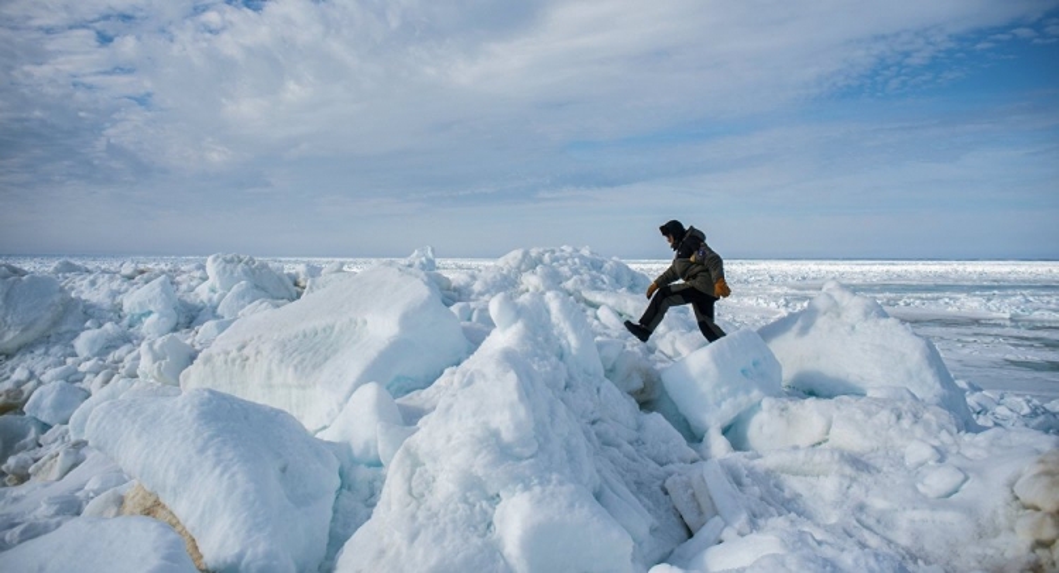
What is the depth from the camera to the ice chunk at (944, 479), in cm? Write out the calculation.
Opposite edges: (916, 479), (966, 479)
Physical span across the line of sight ≈ 24.3 cm
Span in pixels = 966 − 916 = 50 px
Focal length ≈ 610 px
Distance = focal length × physical span ÷ span in pixels = 610 × 24.3 ÷ 50 = 296.5 cm
